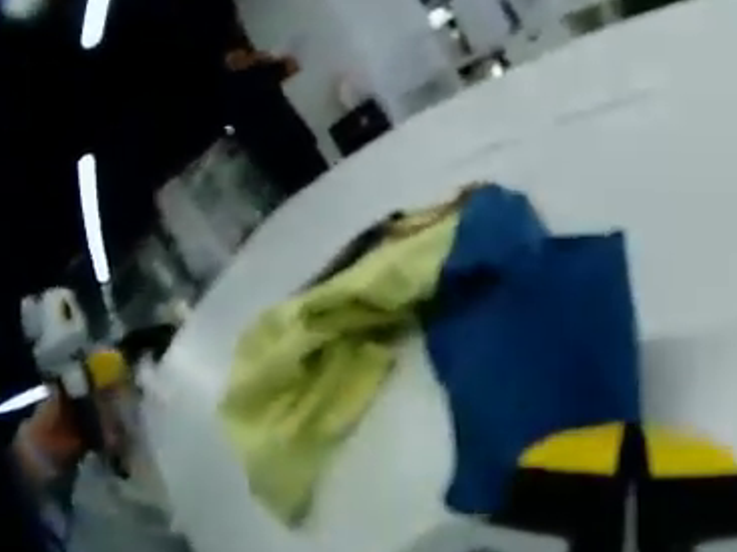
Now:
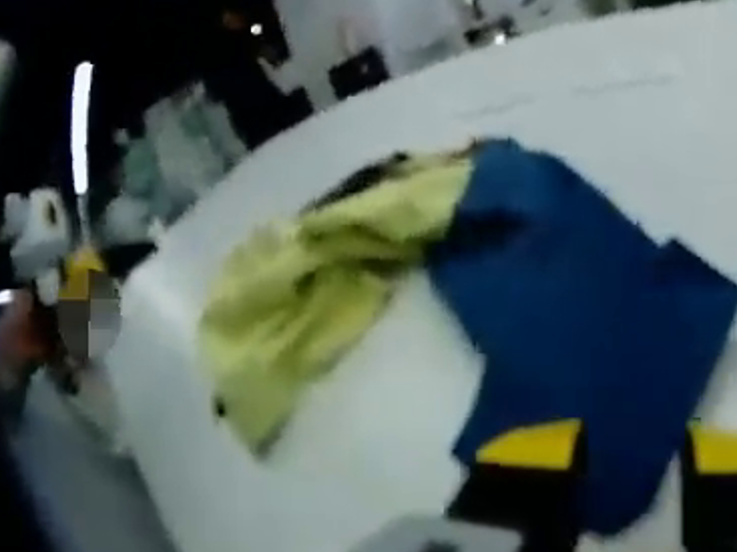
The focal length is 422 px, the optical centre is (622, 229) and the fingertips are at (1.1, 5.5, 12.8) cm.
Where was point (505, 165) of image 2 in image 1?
[486, 217]
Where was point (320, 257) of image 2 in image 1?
[323, 333]
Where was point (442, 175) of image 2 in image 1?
[429, 235]
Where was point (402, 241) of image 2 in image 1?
[396, 309]
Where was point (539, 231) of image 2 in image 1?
[517, 280]
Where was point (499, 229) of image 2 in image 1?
[482, 283]
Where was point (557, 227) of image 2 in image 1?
[532, 274]
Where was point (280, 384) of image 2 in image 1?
[300, 458]
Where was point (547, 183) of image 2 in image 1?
[522, 232]
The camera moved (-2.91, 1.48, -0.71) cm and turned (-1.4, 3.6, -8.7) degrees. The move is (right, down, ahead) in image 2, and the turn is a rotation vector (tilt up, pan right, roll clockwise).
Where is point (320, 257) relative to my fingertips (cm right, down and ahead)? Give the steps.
Same point in image 1: (323, 333)
Lens distortion: too large to triangulate
Depth by eye ≈ 22.4 cm
Right of the camera ≈ -19.8 cm
Down from the camera ≈ 1.8 cm
Offset = (right, down, depth) − fingertips = (-19.8, 1.8, 22.4) − (1.1, 5.5, 12.8) = (-20.9, -3.7, 9.6) cm
Between the fingers? no
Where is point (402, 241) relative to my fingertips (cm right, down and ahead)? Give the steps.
Same point in image 1: (396, 309)
Lens distortion: too large to triangulate
Depth by eye ≈ 25.4 cm
Right of the camera ≈ -14.7 cm
Down from the camera ≈ 0.8 cm
Offset = (right, down, depth) − fingertips = (-14.7, 0.8, 25.4) − (1.1, 5.5, 12.8) = (-15.8, -4.7, 12.6) cm
Between the fingers? no
